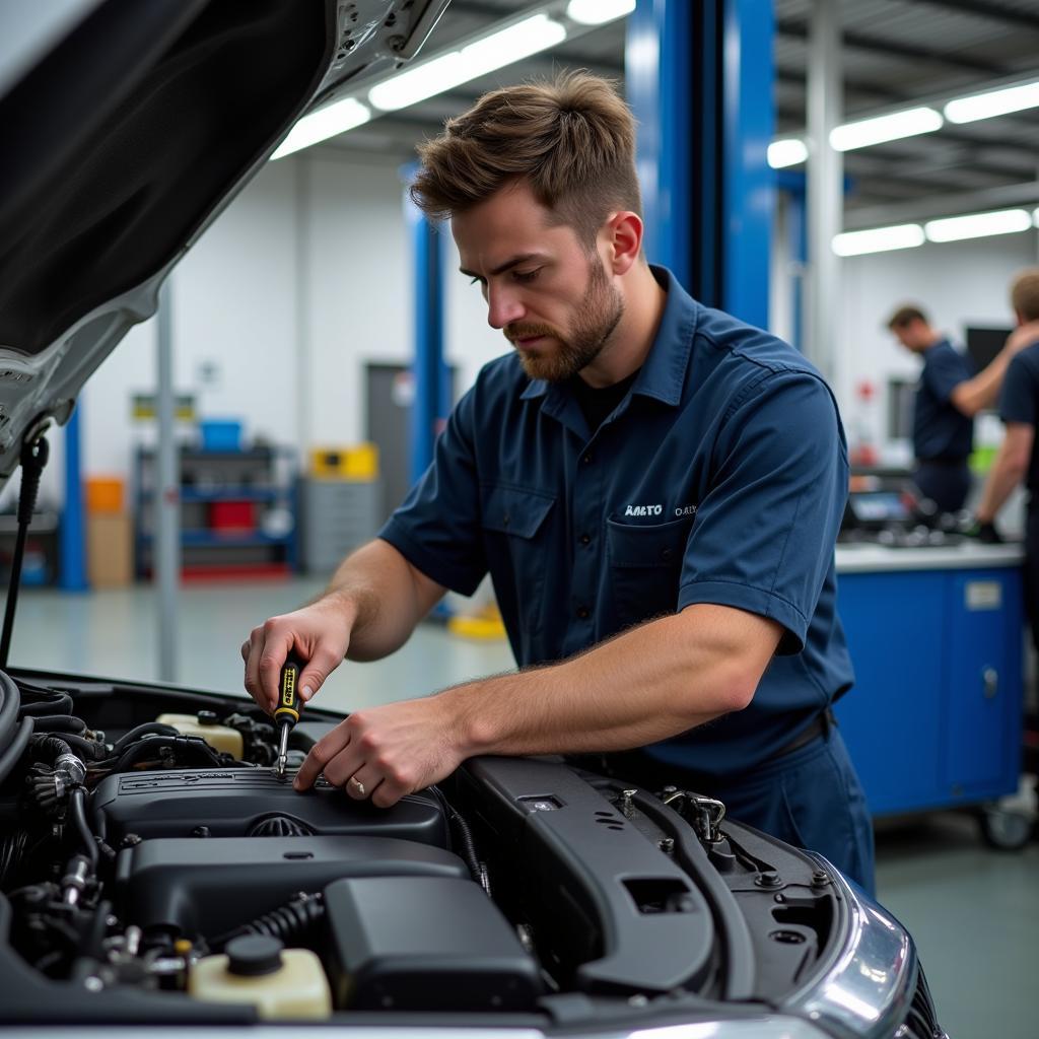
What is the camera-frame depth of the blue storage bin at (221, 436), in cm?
958.6
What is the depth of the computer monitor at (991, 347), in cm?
546.1
